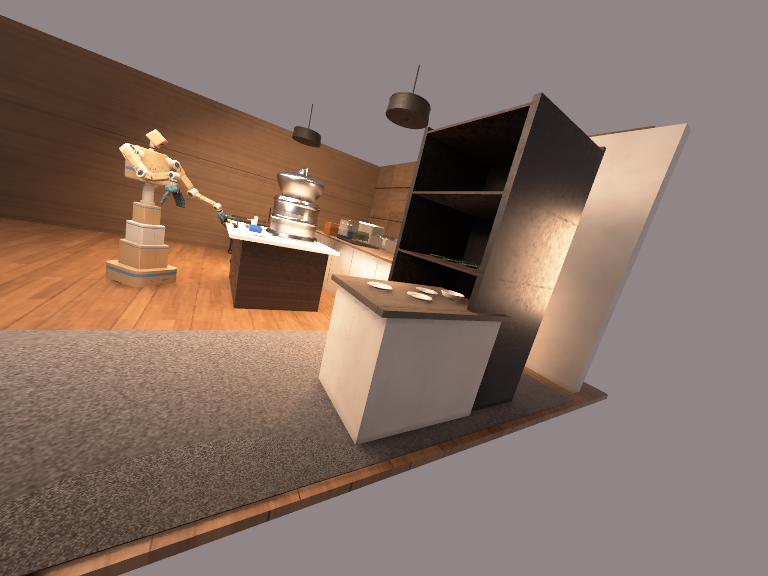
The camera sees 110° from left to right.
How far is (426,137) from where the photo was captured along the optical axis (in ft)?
7.89

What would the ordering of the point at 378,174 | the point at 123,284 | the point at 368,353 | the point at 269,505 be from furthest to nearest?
the point at 378,174
the point at 123,284
the point at 368,353
the point at 269,505

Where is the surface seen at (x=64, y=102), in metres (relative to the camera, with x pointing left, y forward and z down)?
(5.256, 4.438, -3.052)

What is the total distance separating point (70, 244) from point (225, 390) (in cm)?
437.5

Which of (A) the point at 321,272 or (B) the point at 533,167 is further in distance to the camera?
(A) the point at 321,272

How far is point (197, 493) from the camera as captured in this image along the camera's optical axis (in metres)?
1.13

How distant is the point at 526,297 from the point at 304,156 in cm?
622.1

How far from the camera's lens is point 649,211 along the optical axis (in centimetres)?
265.4

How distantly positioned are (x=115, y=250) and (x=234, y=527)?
4.97 metres

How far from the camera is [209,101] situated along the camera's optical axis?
5.33m

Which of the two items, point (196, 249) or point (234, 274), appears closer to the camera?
point (234, 274)

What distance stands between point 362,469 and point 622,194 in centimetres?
356.2

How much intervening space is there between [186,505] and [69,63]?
7.01 meters

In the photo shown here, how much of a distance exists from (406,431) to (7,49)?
301.57 inches

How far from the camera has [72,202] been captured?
4.80 m

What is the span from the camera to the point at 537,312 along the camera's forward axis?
2.27 meters

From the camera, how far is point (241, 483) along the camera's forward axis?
121.4 cm

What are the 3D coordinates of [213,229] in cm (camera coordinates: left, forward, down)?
(378.3, 598.5, -129.8)

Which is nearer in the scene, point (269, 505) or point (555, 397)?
point (269, 505)

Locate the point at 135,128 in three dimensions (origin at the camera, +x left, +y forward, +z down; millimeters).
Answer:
(4543, 4931, -2916)

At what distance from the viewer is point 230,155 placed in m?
5.75

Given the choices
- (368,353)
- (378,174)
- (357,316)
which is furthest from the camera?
(378,174)

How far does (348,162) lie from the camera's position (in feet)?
23.14
